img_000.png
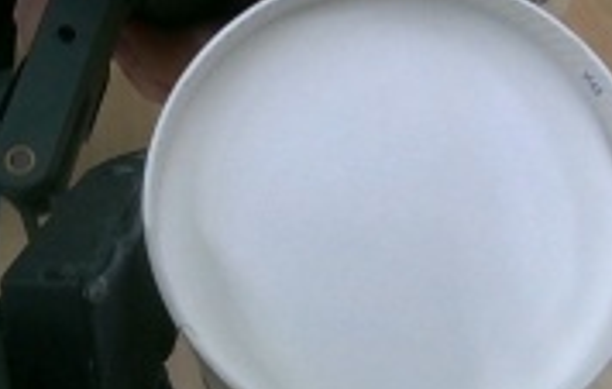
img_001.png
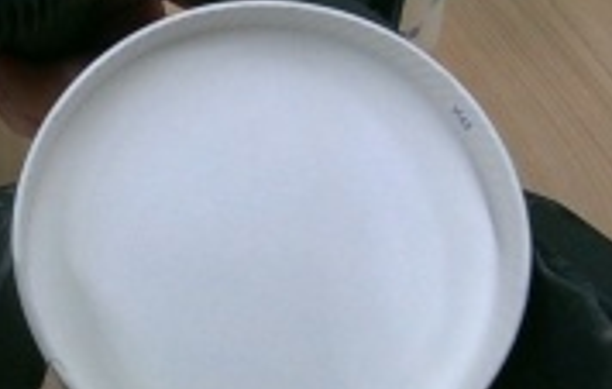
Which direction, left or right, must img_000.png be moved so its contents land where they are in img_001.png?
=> left
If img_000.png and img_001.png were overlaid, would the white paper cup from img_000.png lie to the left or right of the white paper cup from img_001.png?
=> right
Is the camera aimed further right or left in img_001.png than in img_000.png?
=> right
